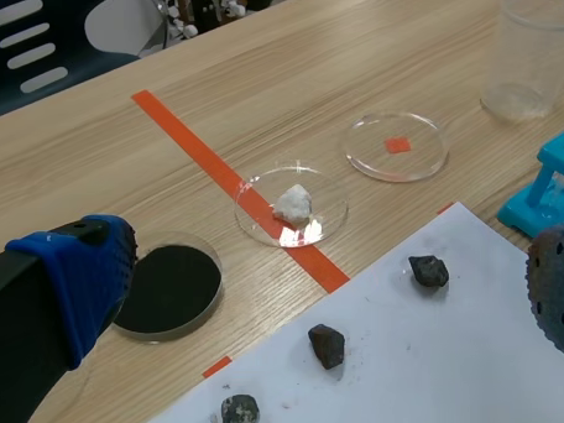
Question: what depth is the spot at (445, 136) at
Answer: 450 mm

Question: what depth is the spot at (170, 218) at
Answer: 396 mm

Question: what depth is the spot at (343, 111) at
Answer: 484 mm

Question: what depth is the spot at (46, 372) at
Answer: 85 mm

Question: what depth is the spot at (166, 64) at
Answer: 559 mm

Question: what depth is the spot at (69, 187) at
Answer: 426 mm

